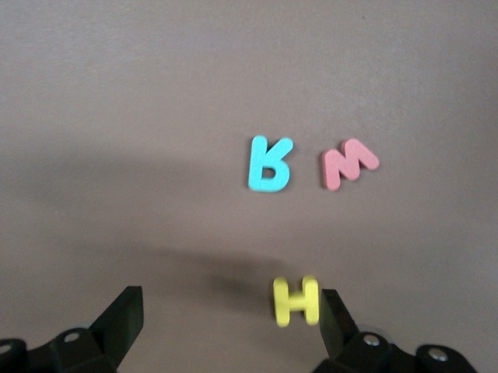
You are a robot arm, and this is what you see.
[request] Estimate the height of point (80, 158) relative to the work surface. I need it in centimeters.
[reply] It's 0.0 cm up.
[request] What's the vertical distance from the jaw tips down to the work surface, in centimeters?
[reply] The tips are 4.4 cm up.
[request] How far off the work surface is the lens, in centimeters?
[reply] It's 19.6 cm up.
